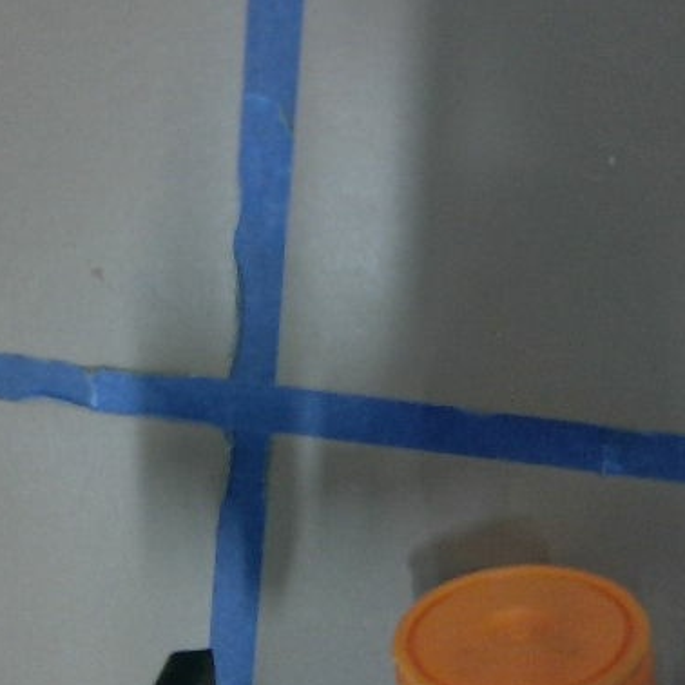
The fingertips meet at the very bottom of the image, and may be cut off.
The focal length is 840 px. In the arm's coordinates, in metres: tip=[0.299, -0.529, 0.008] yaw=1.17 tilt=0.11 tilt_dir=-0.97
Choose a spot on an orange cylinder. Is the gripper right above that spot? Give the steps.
Orange cylinder: at (522, 660)
Spot straight below the gripper: (465, 665)
Offset right in the image ≈ 0.010 m
Offset up in the image ≈ 0.010 m
Image right, in the arm's axes = (cos(yaw), sin(yaw)) = (cos(1.17), sin(1.17)) = (0.390, 0.921)
Image up, in the arm's axes = (-sin(yaw), cos(yaw)) = (-0.921, 0.390)
Move = offset right × image right + offset up × image up = 0.010 × (0.390, 0.921) + 0.010 × (-0.921, 0.390) = (-0.005, 0.013) m
New position = tip + move = (0.299, -0.529) + (-0.005, 0.013) = (0.294, -0.516) m
Distance to move = √((-0.005)² + 0.013²) = 0.014 m
Lined up (within 0.02 m)? 0.014 < 0.02, so yes
